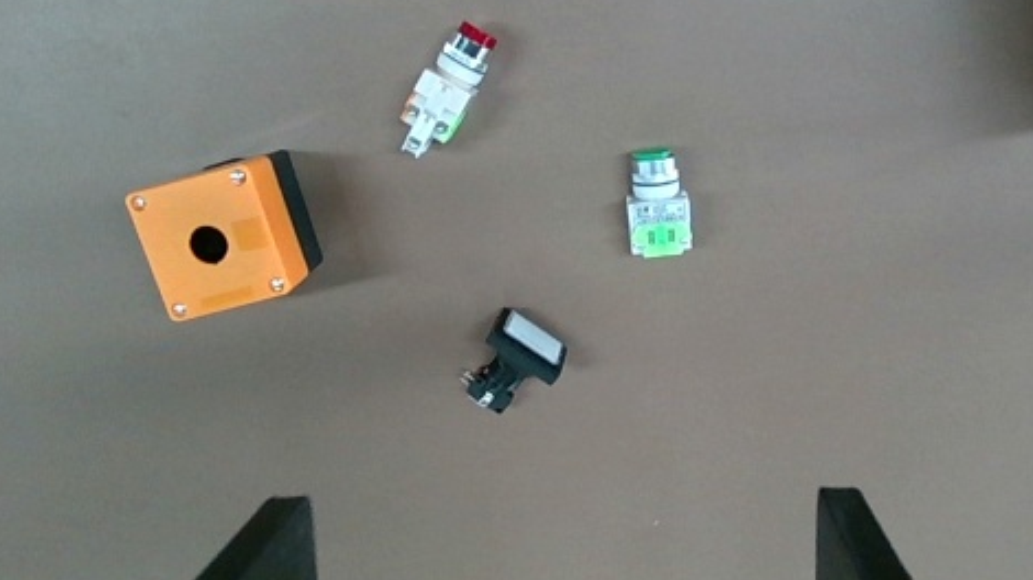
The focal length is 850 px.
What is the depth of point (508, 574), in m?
0.590
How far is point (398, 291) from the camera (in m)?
0.546
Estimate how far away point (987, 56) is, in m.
0.531
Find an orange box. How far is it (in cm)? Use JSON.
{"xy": [229, 240], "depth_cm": 47.2}
